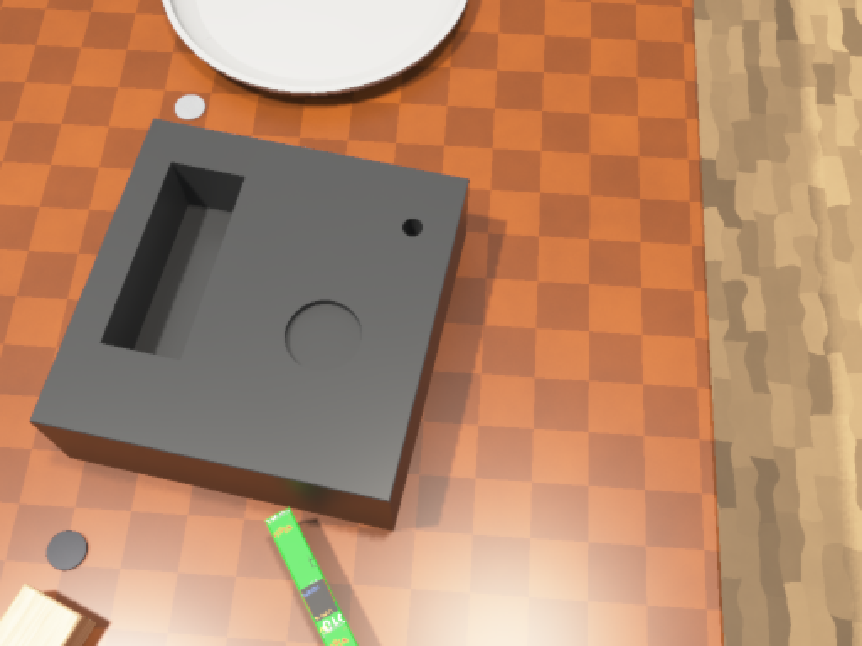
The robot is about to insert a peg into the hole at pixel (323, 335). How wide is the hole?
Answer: 3.8 cm.
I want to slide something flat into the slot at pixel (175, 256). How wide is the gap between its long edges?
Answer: 4.1 cm.
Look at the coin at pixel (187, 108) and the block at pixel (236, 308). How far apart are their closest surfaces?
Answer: 4.0 cm.
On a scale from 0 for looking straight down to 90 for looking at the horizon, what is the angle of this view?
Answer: 24°.
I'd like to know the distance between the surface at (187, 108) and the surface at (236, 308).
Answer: 17.8 cm.
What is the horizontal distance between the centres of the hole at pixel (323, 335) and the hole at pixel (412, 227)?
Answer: 7.3 cm.
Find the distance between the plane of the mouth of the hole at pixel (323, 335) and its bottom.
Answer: 0.5 cm.
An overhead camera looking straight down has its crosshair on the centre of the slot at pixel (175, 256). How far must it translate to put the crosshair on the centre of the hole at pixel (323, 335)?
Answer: 8.7 cm.
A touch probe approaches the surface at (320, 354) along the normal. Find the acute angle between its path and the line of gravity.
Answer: 0°.
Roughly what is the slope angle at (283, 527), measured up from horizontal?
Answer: 0°.
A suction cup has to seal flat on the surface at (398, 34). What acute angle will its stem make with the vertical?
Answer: 0°.
